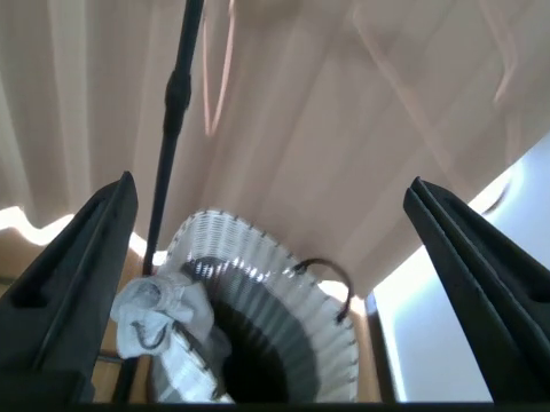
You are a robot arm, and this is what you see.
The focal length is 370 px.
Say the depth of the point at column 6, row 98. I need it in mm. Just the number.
752
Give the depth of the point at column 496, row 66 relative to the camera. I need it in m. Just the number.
0.823
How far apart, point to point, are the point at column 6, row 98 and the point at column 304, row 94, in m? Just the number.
0.648
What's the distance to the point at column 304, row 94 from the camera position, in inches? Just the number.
33.0
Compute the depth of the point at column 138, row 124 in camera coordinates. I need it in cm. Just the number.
83.1
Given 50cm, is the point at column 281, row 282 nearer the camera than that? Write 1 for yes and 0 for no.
0
